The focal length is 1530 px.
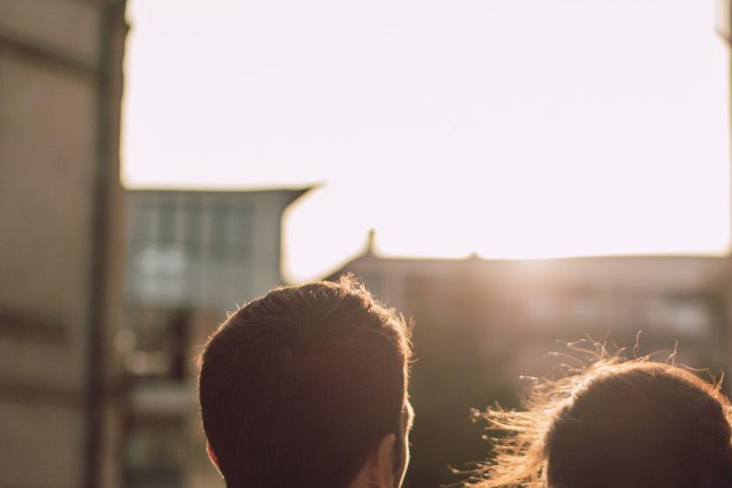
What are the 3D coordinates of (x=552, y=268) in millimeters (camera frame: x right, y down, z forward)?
(8182, 1058, 66952)

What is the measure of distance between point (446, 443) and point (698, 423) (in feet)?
161

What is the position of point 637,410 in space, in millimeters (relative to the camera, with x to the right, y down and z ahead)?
(381, 233, 2118)

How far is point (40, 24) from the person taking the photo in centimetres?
1773

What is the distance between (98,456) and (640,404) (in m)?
16.1

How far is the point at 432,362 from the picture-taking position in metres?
50.4

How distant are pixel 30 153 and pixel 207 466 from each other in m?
15.4

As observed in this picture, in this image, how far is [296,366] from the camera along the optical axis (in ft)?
6.11

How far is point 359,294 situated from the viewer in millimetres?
1965

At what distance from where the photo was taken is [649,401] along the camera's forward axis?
6.97ft

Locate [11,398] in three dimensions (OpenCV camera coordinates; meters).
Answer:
(-3.78, 1.67, 16.84)

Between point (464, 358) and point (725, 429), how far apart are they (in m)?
48.7

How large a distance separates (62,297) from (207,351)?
16.0m

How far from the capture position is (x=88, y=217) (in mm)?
17946

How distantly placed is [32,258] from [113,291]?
1203 millimetres

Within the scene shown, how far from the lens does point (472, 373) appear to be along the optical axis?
50422mm

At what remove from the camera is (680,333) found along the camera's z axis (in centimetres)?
6670

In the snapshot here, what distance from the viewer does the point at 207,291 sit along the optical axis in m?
42.9
